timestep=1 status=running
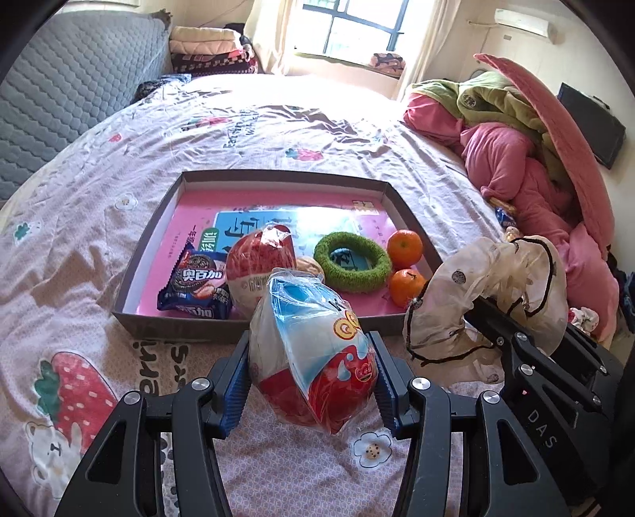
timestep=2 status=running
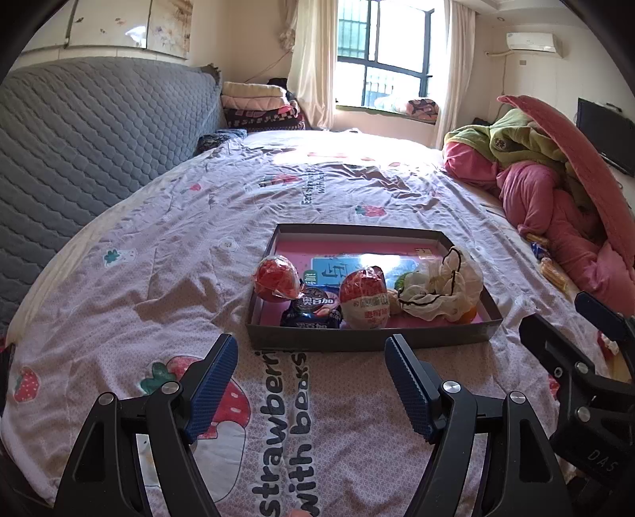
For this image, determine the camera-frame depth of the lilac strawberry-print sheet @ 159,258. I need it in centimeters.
34.6 cm
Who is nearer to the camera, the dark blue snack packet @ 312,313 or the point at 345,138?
The dark blue snack packet @ 312,313
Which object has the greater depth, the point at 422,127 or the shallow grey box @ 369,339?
The point at 422,127
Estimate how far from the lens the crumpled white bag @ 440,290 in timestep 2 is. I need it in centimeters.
24.4 cm
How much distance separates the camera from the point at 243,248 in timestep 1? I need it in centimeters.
16.6 cm
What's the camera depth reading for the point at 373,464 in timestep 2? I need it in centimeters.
15.5 cm
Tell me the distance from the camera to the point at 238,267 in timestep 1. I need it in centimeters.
16.4 cm
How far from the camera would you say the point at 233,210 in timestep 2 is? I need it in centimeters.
48.3 cm
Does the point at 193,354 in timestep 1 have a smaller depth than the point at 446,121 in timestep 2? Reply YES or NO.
YES
